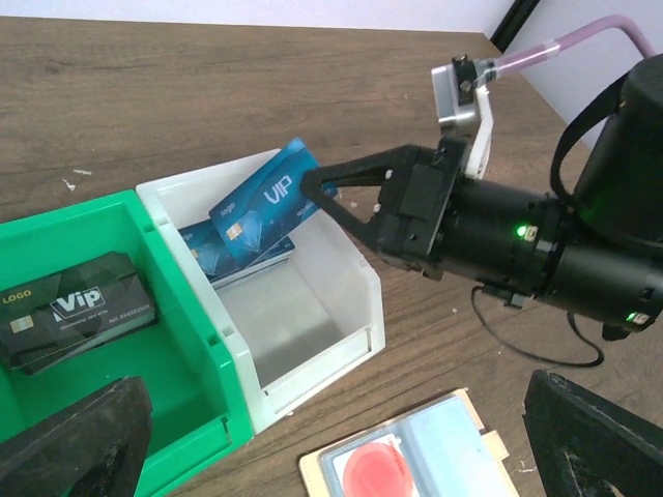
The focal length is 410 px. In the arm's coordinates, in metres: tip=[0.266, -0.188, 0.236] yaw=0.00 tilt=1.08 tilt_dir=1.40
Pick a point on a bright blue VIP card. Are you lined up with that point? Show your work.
Bright blue VIP card: pixel (264, 193)
Going straight down, the gripper lands at: (239, 489)
Offset right in the image ≈ -0.015 m (measured in the arm's xy plane; from this camera angle, the point appears right of the landing spot)
Offset up in the image ≈ 0.167 m
Image right, in the arm's axes = (cos(yaw), sin(yaw)) = (cos(0.00), sin(0.00)) = (1.000, 0.000)
Image up, in the arm's axes = (-sin(yaw), cos(yaw)) = (0.000, 1.000)
Move = offset right × image right + offset up × image up = -0.015 × (1.000, 0.000) + 0.167 × (0.000, 1.000) = (-0.015, 0.167) m
Goal = tip + move = (0.266, -0.188) + (-0.015, 0.167) = (0.251, -0.021) m
Length of the move = √((-0.015)² + 0.167²) = 0.168 m
Lined up (within 0.02 m)? 0.168 ≥ 0.02, so no
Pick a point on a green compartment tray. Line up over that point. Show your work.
Green compartment tray: pixel (155, 342)
Going straight down, the gripper lands at: (239, 489)
Offset right in the image ≈ -0.074 m
Offset up in the image ≈ 0.094 m
Image right, in the arm's axes = (cos(yaw), sin(yaw)) = (cos(0.00), sin(0.00)) = (1.000, 0.000)
Image up, in the arm's axes = (-sin(yaw), cos(yaw)) = (0.000, 1.000)
Move = offset right × image right + offset up × image up = -0.074 × (1.000, 0.000) + 0.094 × (0.000, 1.000) = (-0.074, 0.094) m
Goal = tip + move = (0.266, -0.188) + (-0.074, 0.094) = (0.192, -0.094) m
Length of the move = √((-0.074)² + 0.094²) = 0.120 m
Lined up before moving (within 0.02 m)? 0.120 ≥ 0.02, so no
